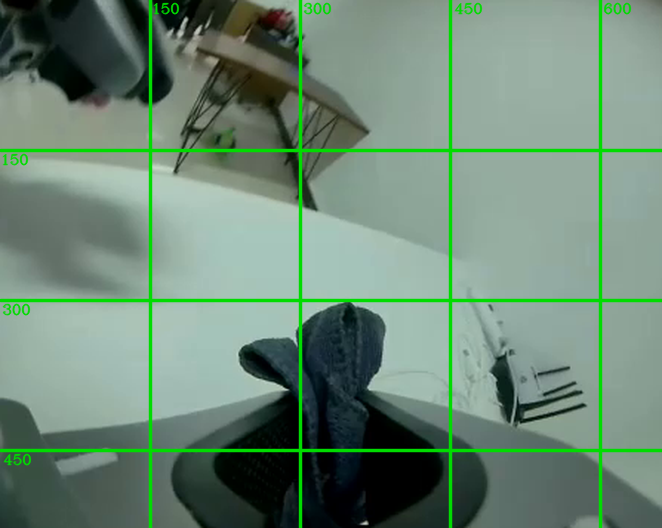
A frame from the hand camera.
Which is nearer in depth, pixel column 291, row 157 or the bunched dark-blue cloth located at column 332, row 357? The bunched dark-blue cloth located at column 332, row 357.
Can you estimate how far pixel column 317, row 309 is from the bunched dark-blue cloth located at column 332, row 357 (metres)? 0.181 m.
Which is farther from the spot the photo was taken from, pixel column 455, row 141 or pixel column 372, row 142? Pixel column 372, row 142.
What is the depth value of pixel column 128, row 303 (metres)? 0.154 m.
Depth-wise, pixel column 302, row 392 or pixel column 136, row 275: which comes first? Pixel column 302, row 392.
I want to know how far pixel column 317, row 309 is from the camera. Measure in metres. 0.277 m.
